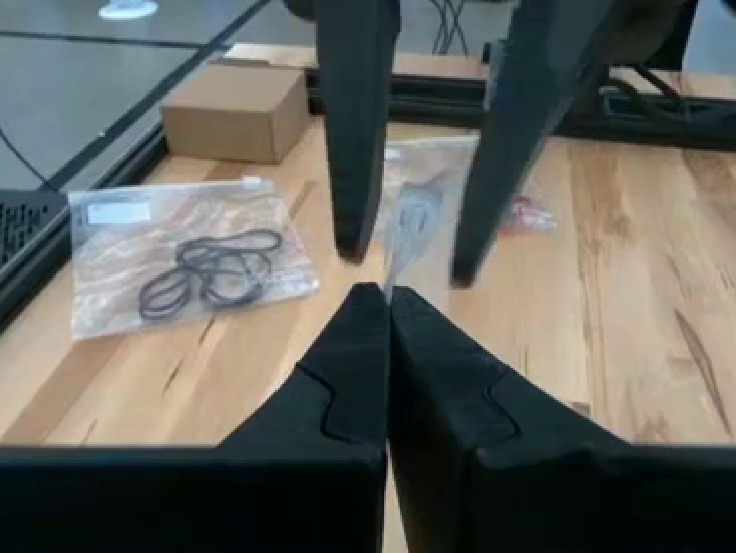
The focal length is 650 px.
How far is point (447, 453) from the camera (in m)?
0.07
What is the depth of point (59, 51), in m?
3.11
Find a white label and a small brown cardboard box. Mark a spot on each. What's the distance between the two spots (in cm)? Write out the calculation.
White label: pixel (107, 214), depth ≈ 50.0 cm
Small brown cardboard box: pixel (236, 117), depth ≈ 57.3 cm
Difference in the image plane ≈ 12.2 cm
Depth difference = 57.3 - 50.0 = 7.3 cm
Total distance = √(difference in the image plane² + depth difference²) = √(12.2² + 7.3²) = 14.2 cm
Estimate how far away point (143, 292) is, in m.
0.45
